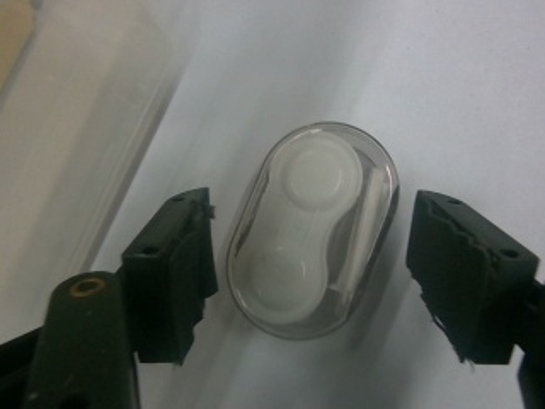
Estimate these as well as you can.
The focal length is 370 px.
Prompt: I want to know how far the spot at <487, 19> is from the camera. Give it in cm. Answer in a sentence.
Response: Along the camera's viewing axis, the spot at <487, 19> is 12.3 centimeters out.

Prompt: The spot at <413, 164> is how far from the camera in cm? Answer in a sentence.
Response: The depth of the spot at <413, 164> is 12.1 centimeters.

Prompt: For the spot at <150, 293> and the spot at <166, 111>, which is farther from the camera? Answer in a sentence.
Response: Of the spot at <150, 293> and the spot at <166, 111>, the one sitting further away is the spot at <166, 111>.

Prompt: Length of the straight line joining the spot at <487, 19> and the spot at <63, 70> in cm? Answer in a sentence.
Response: Measured in 3D, the distance from the spot at <487, 19> to the spot at <63, 70> is 15.9 centimeters.

